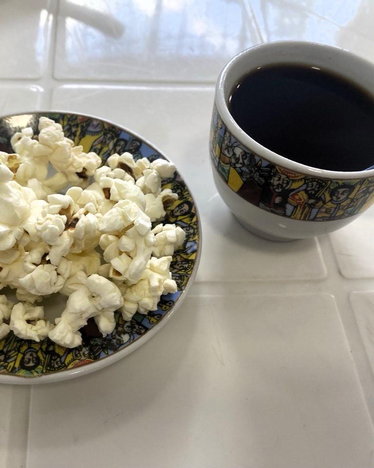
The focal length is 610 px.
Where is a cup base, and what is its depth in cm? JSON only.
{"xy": [262, 232], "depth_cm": 26.5}
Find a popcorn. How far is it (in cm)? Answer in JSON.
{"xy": [86, 308], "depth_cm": 22.3}
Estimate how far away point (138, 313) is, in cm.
23.0
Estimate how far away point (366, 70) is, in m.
0.255
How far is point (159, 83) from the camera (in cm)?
33.1
